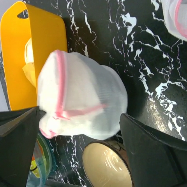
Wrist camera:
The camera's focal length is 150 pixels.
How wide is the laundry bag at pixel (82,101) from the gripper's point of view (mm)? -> approximately 159 mm
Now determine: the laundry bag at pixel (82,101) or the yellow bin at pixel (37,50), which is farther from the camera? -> the yellow bin
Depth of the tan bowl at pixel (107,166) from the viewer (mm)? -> approximately 364 mm
